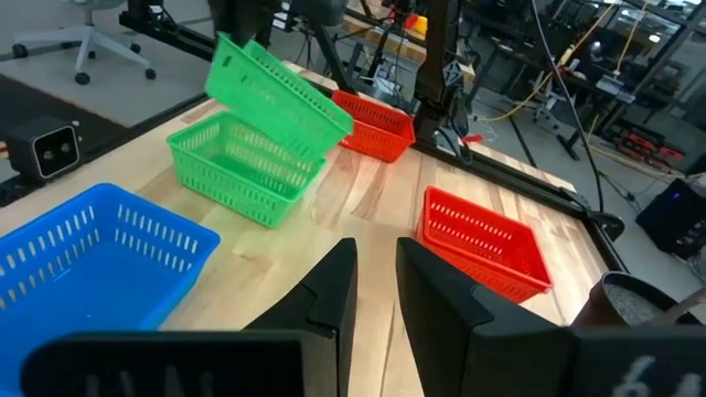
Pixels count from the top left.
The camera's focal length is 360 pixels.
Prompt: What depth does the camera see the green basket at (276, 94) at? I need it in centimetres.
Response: roughly 35.1 centimetres

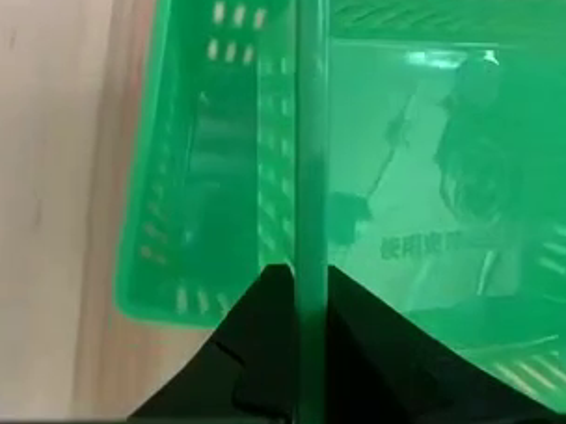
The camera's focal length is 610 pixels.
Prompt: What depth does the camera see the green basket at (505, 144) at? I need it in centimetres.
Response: roughly 19.2 centimetres

